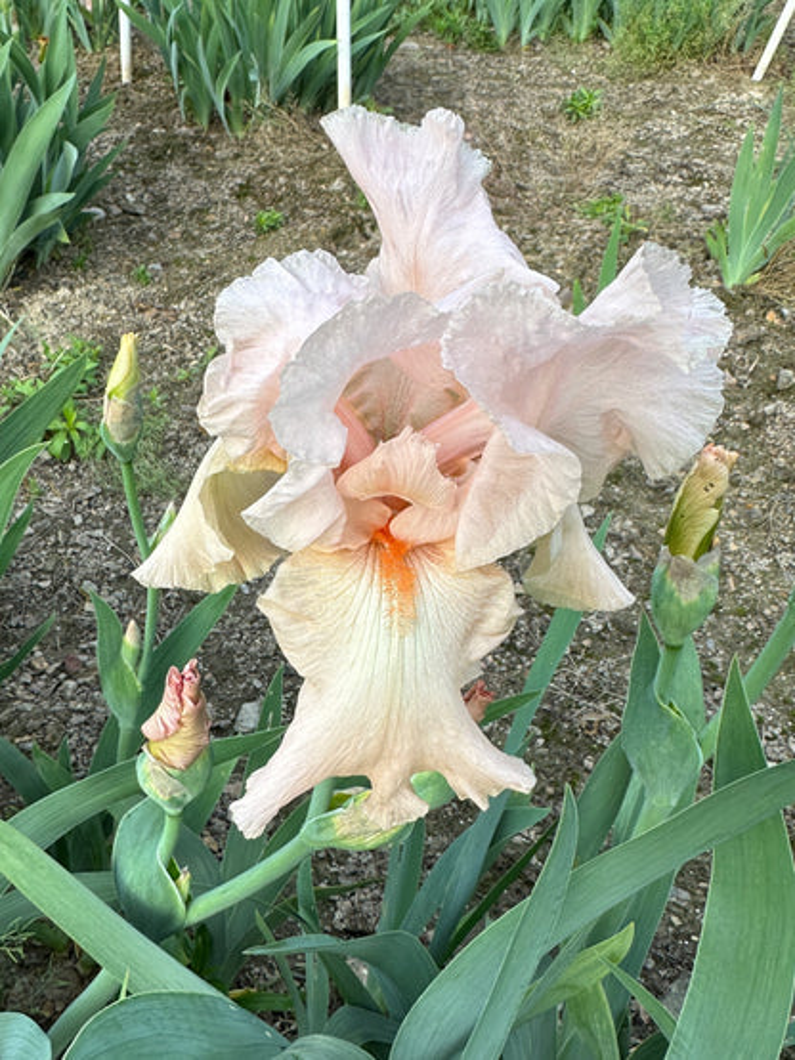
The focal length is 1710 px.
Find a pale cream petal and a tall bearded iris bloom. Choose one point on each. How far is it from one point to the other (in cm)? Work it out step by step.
Pale cream petal: at (385, 677), depth ≈ 38.8 cm
Tall bearded iris bloom: at (425, 463), depth ≈ 39.6 cm
Gap in the image plane ≈ 5.0 cm
Depth gap = 39.6 − 38.8 = 0.8 cm
Straight-line distance = √(gap in the image plane² + depth gap²) = √(5.0² + 0.8²) = 5.1 cm
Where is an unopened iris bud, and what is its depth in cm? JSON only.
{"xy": [692, 549], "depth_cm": 41.9}
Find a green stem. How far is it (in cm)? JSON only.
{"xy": [144, 556], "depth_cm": 49.4}
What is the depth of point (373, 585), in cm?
40.2
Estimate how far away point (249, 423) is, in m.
0.39
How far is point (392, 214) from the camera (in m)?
0.41
